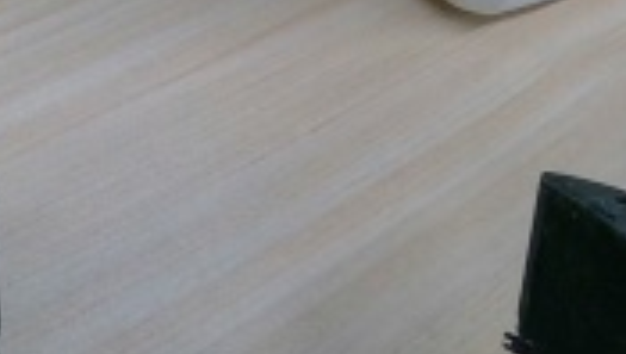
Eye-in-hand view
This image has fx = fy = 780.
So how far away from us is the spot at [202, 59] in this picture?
~176 mm
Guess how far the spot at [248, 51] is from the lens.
~180 mm
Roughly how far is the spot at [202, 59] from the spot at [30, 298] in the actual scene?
~70 mm
